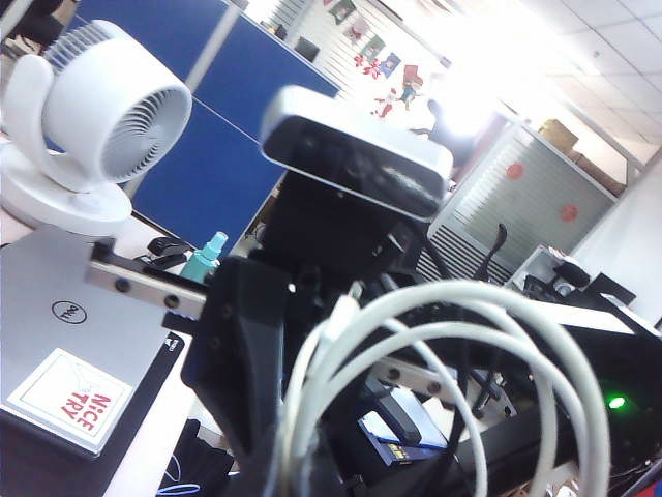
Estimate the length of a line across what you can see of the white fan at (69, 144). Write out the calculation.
Physical size ≈ 30.9 cm
Opposite edges: (22, 220), (135, 40)
Size in pixels = √((135 - 22)² + (220 - 40)²) = 213 px
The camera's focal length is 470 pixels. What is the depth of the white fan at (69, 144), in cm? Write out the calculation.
Distance from the camera = focal length × physical size / size in pixels = 470 × 30.9 / 213 = 68.2 cm
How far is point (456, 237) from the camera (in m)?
5.092
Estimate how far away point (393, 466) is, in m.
1.177
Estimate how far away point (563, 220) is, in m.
5.275
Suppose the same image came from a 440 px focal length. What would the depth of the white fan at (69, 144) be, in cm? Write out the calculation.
Distance from the camera = focal length × physical size / size in pixels = 440 × 30.9 / 213 = 63.8 cm
